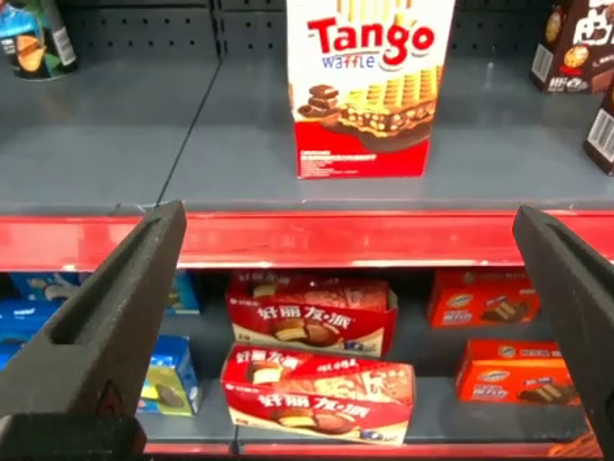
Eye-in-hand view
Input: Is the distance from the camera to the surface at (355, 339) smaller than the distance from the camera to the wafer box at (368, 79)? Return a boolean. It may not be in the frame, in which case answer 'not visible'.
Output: False.
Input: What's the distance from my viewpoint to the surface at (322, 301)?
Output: Approximately 61.8 centimeters.
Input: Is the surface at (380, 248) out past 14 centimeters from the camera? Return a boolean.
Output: True
